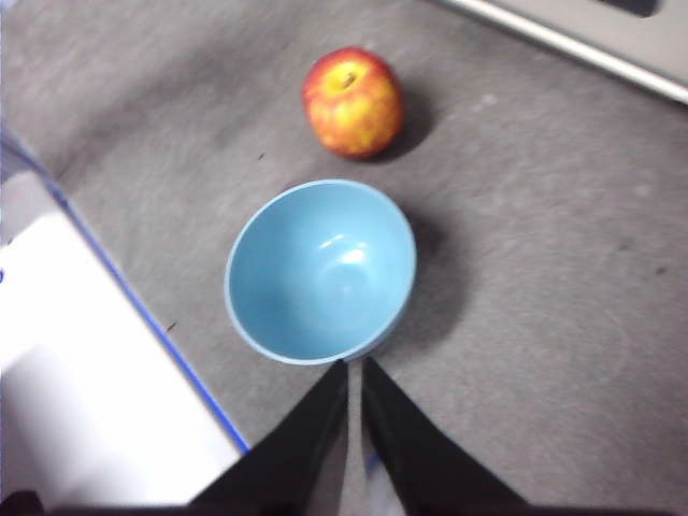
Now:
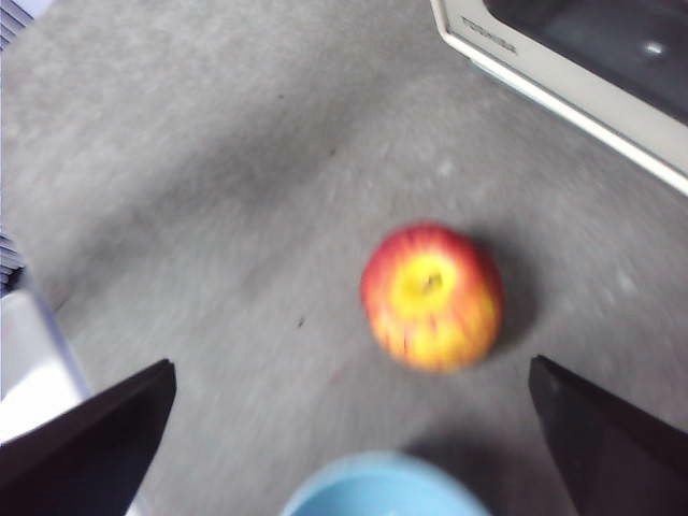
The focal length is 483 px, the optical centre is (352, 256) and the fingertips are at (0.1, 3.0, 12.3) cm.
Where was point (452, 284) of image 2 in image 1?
[362, 75]
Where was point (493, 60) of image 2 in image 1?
out of view
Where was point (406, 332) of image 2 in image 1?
[332, 108]
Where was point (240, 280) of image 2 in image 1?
[213, 136]
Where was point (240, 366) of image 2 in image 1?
[213, 190]
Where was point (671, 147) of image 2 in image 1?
out of view
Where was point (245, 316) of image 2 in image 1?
[217, 159]
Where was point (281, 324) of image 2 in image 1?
[245, 159]
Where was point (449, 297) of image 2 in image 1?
[360, 81]
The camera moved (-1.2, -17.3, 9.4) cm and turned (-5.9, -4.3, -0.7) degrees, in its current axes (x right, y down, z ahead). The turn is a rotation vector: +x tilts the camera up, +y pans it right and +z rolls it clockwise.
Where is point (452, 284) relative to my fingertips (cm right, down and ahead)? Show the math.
In image 1: (362, 75)
Lens distortion: small
Corrected for the turn = (362, 75) rotated by (5.9, 4.3, 0.7) degrees = (402, 15)
Parallax in y = 15 - 284 = -269 px
Pixels from centre = 15 - 256 = -241 px
Depth = (focal length × move down - pixels from centre × move ahead) / parallax = (483 × (-17.3) - (-241) × 9.4) / (-269) = (-8355.9 - (-2265.4)) / (-269) = -6090.5 / (-269) = 22.6 cm
Right of the camera = (x - centre x) × depth / focal length = (452 - 352) × 22.6 / 483 = 4.7 cm
Down from the camera = (y - centre y) × depth / focal length = (284 - 256) × 22.6 / 483 = 1.3 cm
Offset = (right, down, depth) - fingertips = (4.7, 1.3, 22.6) - (0.1, 3.0, 12.3) = (4.6, -1.7, 10.3) cm
Would the fingertips close on that exact spot? no
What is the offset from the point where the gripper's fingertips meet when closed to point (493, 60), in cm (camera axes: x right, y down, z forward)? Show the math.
In image 1: out of view, so can't triangulate
Depth by eye ≈ 29.1 cm
Right of the camera = (x - centre x) × depth / focal length = (493 - 352) × 29.1 / 483 = 8.5 cm
Down from the camera = (y - centre y) × depth / focal length = (60 - 256) × 29.1 / 483 = -11.8 cm
Offset = (right, down, depth) - fingertips = (8.5, -11.8, 29.1) - (0.1, 3.0, 12.3) = (8.4, -14.8, 16.8) cm
Would the fingertips close on that exact spot? no
